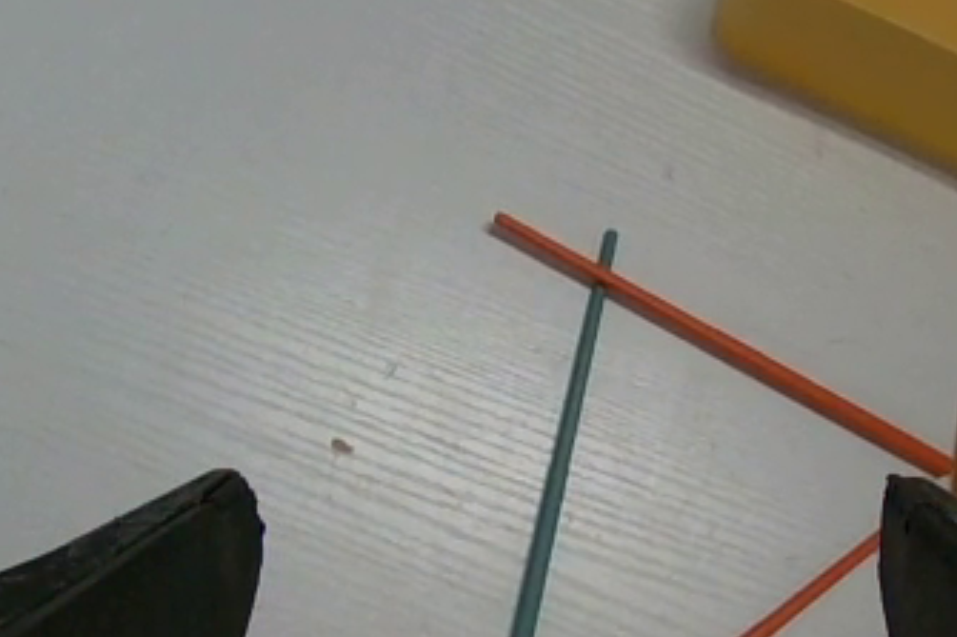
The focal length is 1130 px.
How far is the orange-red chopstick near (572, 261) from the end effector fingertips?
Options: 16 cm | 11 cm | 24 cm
24 cm
